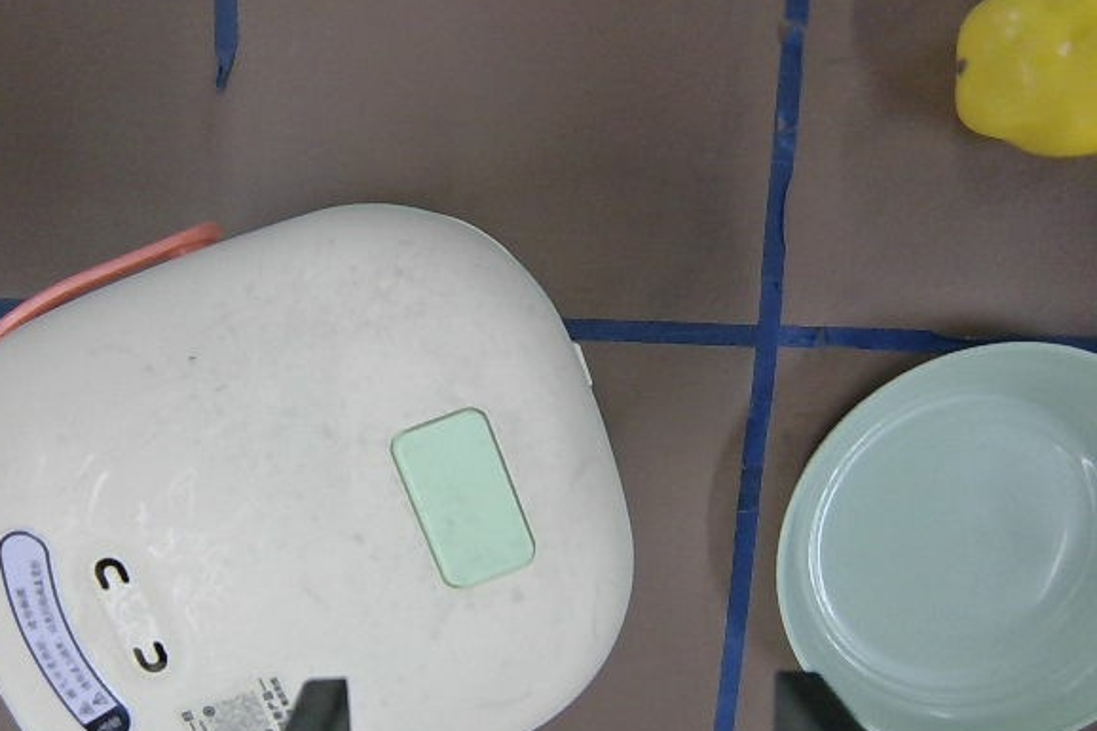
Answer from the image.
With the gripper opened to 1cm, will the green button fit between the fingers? No
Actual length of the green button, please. 4.5cm
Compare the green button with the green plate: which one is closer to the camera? The green button
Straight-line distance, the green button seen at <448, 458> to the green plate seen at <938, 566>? 30.9cm
